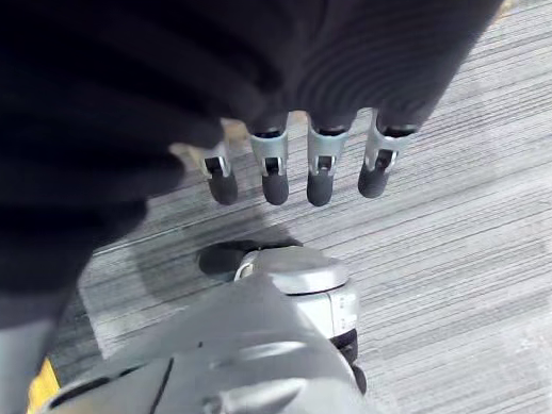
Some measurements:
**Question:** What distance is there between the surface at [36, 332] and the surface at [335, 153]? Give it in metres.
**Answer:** About 0.134 metres.

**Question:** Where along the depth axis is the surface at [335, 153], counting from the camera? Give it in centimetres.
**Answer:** About 15.4 centimetres.

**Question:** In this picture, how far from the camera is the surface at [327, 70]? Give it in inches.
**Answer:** About 3.1 inches.

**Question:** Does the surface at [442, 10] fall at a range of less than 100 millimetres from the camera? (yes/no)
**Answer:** Yes.

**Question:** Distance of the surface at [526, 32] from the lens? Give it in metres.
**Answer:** About 0.599 metres.

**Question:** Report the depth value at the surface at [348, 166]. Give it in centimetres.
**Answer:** About 59.7 centimetres.

